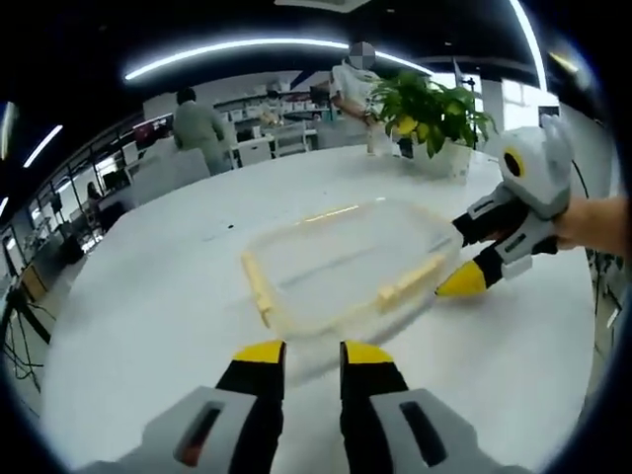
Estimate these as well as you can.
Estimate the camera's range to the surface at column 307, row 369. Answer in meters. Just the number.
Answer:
0.144
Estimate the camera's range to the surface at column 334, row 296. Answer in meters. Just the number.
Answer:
0.186
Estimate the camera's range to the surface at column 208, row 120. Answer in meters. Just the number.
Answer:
1.658
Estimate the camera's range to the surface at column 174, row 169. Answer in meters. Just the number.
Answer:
0.938
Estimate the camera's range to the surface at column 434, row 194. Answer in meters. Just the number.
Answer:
0.402
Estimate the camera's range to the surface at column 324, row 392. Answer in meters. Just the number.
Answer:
0.126
